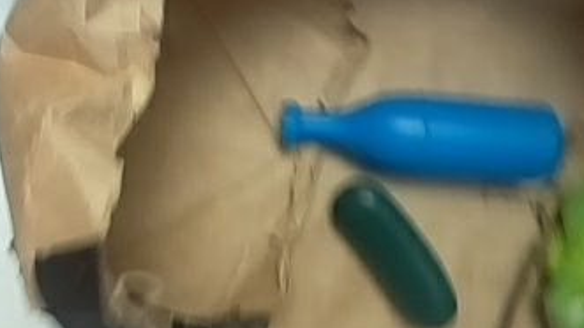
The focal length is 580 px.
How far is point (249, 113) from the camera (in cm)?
24.9
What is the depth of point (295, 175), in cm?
24.6
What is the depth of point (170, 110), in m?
0.25
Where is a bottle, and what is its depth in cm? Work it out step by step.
Pixel: (449, 138)
Endpoints: (280, 124), (561, 147)
Apparent size = sqrt((561 - 280)^2 + (147 - 124)^2) = 282 px
Real size ≈ 11.0 cm
Depth = focal length * real size / apparent size = 580 * 11.0 / 282 = 22.6 cm
